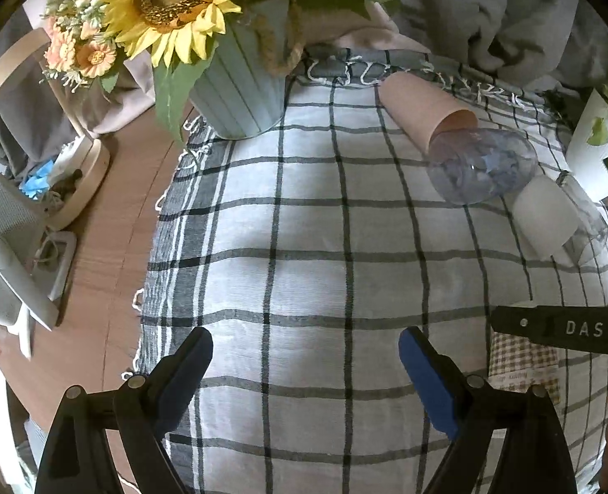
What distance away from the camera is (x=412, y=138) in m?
0.23

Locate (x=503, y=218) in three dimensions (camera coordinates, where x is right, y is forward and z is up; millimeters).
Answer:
(205, 203, 33)

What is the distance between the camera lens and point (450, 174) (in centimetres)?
18.9

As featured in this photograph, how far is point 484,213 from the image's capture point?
207mm

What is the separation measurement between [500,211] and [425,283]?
0.13 m

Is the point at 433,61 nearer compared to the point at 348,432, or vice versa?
the point at 348,432

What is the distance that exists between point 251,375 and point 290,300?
0.07 m

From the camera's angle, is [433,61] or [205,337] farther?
[433,61]

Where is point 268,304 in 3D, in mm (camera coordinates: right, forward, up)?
(-27, 191, -44)

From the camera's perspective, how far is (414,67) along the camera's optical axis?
0.28 metres

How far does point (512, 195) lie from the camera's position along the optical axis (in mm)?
213

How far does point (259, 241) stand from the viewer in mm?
216

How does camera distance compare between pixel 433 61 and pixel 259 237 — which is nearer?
pixel 259 237

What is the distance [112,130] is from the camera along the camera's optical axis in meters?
0.36

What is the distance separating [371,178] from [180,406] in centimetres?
23.2

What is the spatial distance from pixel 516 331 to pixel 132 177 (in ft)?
1.46

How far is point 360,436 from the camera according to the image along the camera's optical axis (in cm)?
14.3

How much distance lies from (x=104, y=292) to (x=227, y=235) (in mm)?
167

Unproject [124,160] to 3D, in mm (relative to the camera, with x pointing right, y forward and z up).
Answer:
(-284, 314, 142)

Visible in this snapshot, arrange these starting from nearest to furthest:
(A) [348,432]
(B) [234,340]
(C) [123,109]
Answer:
(A) [348,432] → (B) [234,340] → (C) [123,109]

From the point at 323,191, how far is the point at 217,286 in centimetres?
12.6

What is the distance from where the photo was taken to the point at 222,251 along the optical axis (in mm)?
216

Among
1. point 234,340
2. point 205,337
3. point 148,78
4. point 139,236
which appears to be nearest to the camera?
point 205,337
